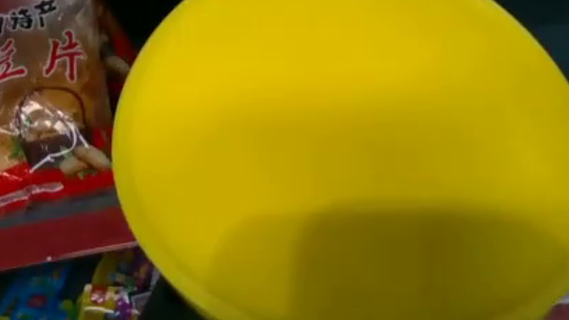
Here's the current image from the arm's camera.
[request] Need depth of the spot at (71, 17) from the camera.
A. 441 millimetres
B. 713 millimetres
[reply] A
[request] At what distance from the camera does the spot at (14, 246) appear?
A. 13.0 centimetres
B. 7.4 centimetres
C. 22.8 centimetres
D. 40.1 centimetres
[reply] D
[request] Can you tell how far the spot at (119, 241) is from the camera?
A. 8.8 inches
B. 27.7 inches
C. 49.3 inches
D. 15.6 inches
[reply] D
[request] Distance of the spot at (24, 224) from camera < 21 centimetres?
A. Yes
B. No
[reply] B
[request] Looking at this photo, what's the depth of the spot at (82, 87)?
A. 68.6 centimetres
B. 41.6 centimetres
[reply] B
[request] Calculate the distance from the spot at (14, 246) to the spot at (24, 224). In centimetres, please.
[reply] 2.6 centimetres
